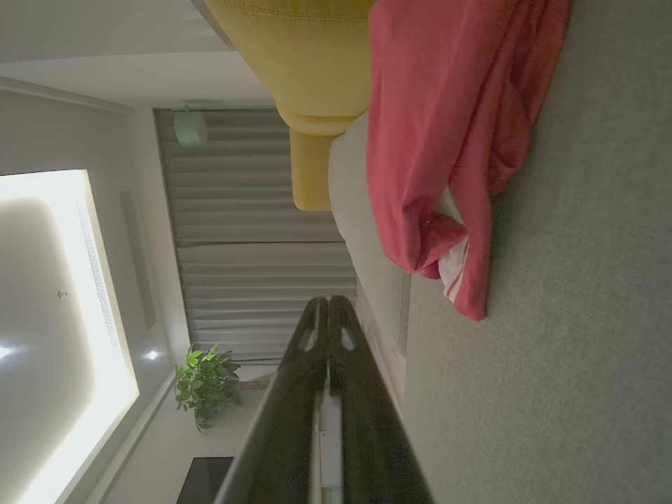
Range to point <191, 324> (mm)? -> 4179 millimetres
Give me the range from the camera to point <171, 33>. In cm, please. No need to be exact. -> 165 centimetres
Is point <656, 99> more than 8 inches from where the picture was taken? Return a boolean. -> false
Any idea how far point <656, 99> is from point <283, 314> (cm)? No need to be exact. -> 427 centimetres
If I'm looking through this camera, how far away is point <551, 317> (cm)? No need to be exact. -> 17 centimetres
